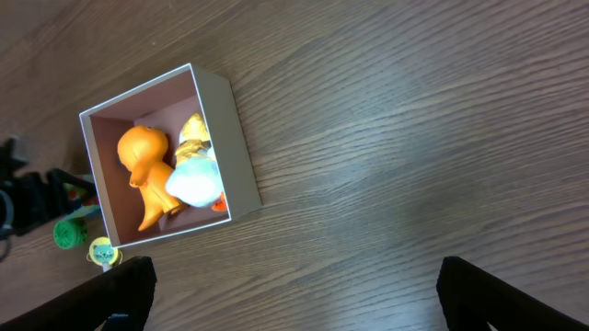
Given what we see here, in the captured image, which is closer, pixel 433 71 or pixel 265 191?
pixel 433 71

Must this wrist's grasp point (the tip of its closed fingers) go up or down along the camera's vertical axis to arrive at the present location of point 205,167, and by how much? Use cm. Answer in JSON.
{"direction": "up", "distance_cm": 3.1}

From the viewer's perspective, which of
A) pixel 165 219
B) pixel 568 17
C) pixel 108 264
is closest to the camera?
pixel 568 17

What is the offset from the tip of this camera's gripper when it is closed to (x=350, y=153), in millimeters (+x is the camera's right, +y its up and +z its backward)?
(75, 49, -289)

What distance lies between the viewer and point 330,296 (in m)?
0.398

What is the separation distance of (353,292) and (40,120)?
638 millimetres

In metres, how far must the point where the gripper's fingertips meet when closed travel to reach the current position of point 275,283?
0.356

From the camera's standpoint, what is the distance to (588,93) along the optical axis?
1.000ft

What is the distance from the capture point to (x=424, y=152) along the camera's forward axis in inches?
14.00

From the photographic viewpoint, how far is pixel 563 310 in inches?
12.51

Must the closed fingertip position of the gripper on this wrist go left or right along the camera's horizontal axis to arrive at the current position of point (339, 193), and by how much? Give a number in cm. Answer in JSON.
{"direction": "right", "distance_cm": 6.2}

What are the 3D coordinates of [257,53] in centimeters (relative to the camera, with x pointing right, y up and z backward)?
(-4.9, 15.6, -41.9)

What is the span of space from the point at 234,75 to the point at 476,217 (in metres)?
0.362

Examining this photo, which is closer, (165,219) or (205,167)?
(205,167)

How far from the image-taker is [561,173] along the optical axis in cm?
31.4

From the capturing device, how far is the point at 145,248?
494mm

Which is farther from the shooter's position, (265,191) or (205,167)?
(265,191)

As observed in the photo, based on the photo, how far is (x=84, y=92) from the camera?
0.525 metres

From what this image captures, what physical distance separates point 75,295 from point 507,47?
0.417 meters

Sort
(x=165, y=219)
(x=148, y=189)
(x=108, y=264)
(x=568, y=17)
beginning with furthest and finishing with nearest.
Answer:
1. (x=108, y=264)
2. (x=165, y=219)
3. (x=148, y=189)
4. (x=568, y=17)

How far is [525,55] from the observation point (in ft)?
1.050

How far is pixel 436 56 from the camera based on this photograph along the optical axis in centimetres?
34.8

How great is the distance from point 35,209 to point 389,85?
482 mm

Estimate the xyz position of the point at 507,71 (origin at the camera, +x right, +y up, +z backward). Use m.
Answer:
(0.238, 0.103, -0.326)

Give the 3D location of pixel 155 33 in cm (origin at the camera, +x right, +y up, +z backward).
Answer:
(-21.8, 20.9, -47.3)

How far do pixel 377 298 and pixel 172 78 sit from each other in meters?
0.381

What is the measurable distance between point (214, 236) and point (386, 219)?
0.827ft
